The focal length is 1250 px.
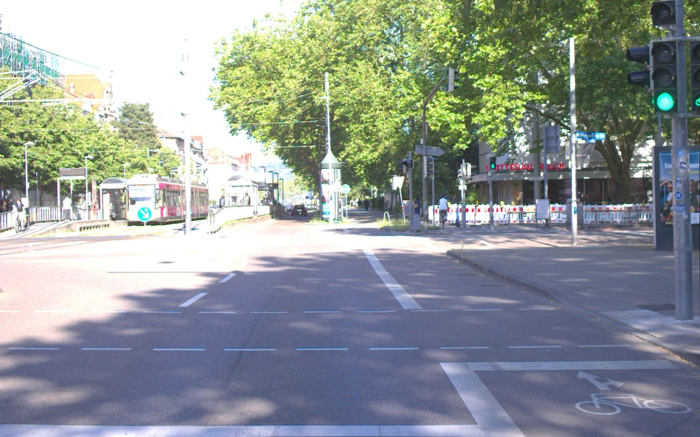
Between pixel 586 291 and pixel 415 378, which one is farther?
pixel 586 291

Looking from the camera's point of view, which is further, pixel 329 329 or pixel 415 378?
pixel 329 329

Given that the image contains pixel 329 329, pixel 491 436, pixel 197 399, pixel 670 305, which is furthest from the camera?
pixel 670 305

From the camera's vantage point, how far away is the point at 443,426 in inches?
336

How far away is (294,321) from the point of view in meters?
15.5

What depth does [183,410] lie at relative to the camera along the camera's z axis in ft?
29.8

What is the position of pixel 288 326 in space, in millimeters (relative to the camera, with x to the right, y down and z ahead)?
(-700, 1335, 14902)

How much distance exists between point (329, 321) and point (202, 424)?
7.00 m

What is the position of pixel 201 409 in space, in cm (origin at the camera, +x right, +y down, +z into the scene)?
(-107, 142, 914)

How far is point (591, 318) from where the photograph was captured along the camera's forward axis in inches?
619

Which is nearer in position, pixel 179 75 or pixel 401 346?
pixel 401 346

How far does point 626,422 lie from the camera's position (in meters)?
8.64

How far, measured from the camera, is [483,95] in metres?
71.5

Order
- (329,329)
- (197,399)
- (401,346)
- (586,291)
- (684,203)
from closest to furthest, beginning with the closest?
(197,399) < (401,346) < (329,329) < (586,291) < (684,203)

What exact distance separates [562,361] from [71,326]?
19.8ft

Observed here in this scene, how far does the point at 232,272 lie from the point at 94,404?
1762 centimetres

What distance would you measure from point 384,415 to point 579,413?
139 cm

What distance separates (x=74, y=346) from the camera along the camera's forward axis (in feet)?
41.5

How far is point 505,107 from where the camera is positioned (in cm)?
6811

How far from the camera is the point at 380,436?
8.13 m

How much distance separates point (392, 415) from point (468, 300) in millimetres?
10250

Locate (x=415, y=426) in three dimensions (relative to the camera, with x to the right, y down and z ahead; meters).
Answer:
(0.46, 1.44, 8.48)

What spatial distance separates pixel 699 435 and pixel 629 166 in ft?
224
